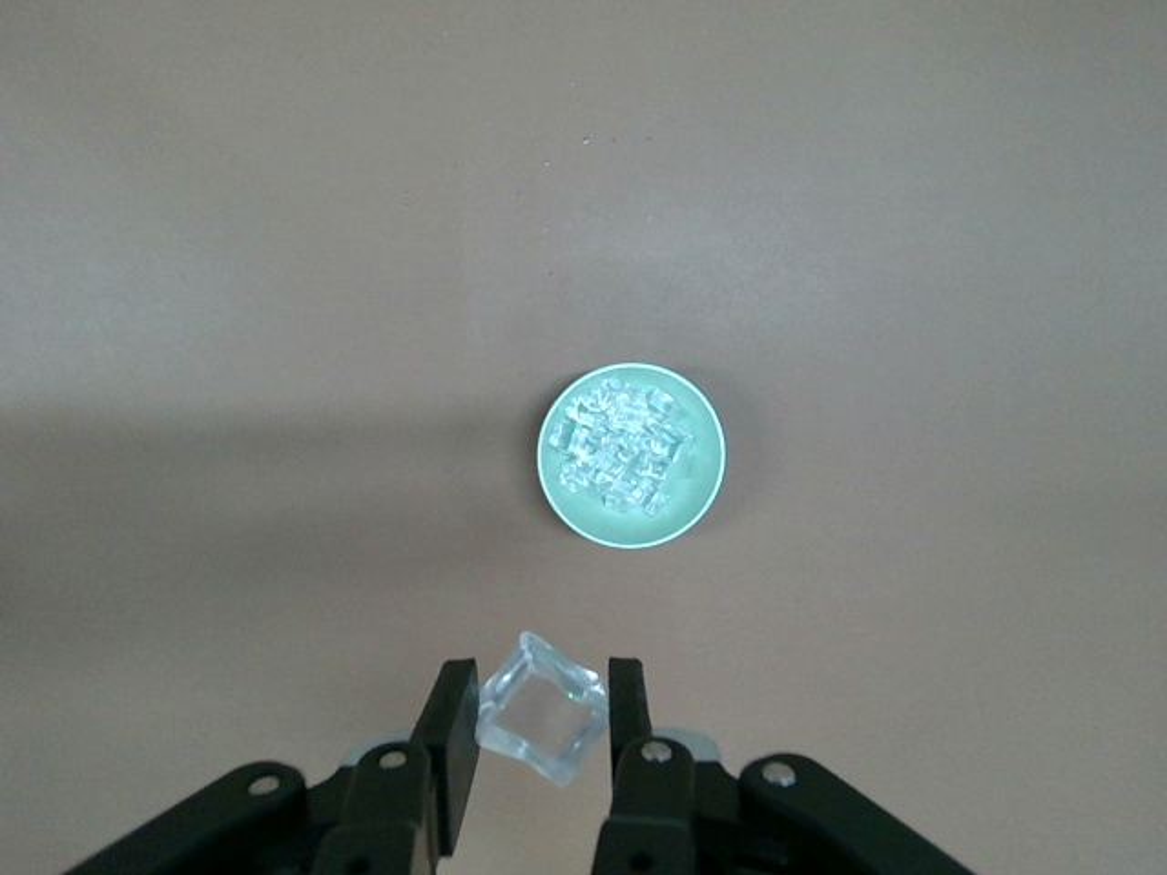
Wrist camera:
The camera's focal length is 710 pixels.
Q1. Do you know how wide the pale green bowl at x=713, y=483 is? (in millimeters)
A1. Roughly 136 millimeters.

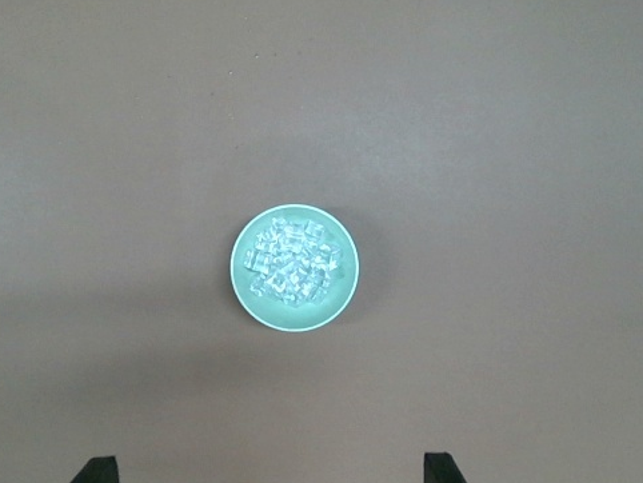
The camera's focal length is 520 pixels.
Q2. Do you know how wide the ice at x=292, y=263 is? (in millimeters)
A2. Roughly 104 millimeters.

